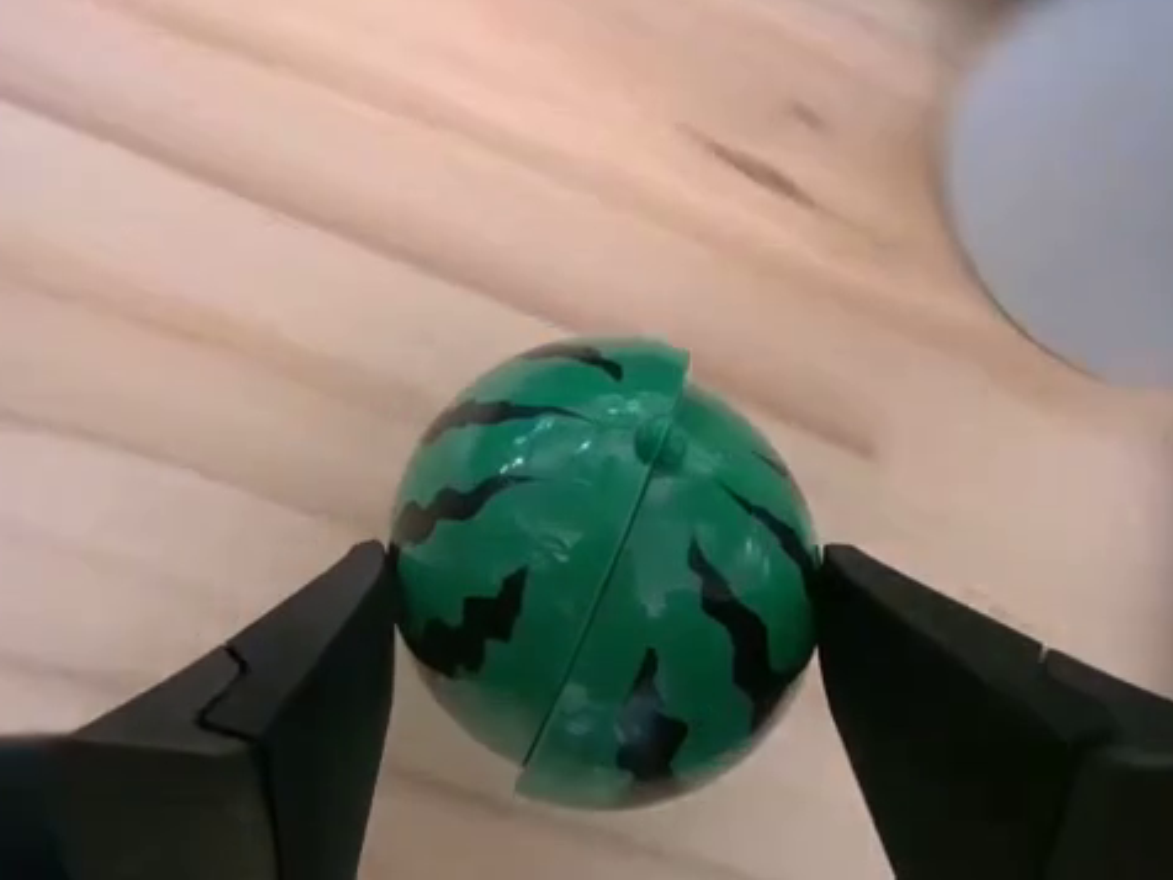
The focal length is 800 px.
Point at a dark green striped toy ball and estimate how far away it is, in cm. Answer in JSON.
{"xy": [607, 550], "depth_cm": 9.0}
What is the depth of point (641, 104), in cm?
16.9
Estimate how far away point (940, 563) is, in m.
0.16
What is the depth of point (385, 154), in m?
0.16
